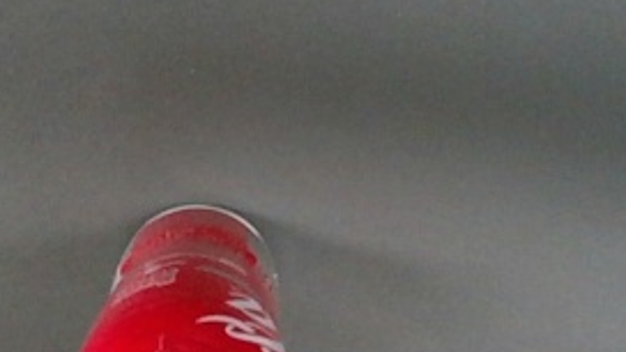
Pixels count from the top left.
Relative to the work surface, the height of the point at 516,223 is 0 cm.
